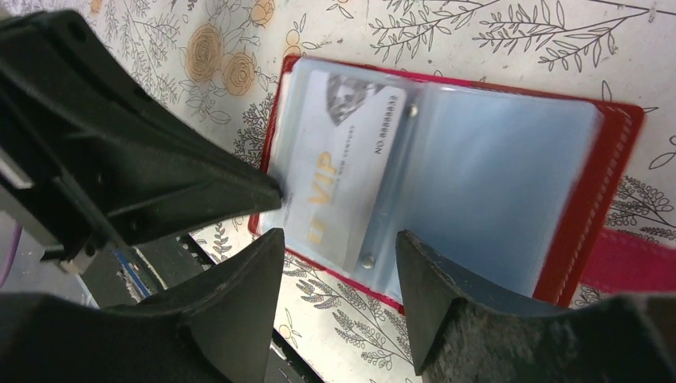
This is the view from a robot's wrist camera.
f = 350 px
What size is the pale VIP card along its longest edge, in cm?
~8.5 cm
